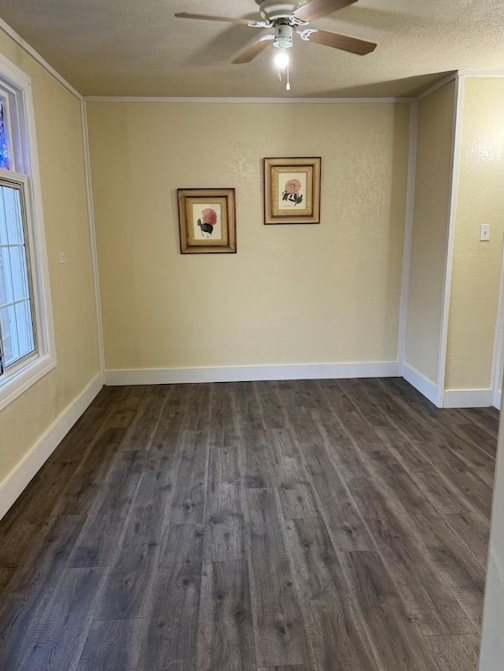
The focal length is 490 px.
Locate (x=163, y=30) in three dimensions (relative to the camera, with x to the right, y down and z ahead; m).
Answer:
(-0.49, -1.69, 2.71)

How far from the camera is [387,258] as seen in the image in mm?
4521

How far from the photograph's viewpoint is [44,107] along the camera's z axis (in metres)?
3.19

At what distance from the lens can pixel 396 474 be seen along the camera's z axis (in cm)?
288

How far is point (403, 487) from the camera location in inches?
107

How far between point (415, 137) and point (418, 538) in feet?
11.3

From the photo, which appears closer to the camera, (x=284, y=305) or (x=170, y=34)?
(x=170, y=34)

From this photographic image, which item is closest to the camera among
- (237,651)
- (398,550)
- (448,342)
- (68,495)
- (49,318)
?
(237,651)

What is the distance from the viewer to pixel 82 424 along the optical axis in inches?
144

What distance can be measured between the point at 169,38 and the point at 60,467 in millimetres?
2631

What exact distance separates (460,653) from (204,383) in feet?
10.6

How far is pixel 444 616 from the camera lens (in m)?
1.81

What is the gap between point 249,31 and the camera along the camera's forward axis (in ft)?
8.99

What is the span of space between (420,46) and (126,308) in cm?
304

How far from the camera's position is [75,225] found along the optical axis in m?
3.84

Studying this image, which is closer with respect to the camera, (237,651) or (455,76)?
(237,651)

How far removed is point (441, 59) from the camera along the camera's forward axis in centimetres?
325

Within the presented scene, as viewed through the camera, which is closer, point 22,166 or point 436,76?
point 22,166

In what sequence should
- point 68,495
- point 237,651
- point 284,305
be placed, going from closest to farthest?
point 237,651, point 68,495, point 284,305

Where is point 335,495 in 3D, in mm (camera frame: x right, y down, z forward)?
(456, 874, 2649)

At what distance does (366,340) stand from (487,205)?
5.21ft

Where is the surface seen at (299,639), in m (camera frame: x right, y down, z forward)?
(0.17, 1.08, 1.71)

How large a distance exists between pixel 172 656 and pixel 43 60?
11.1 feet
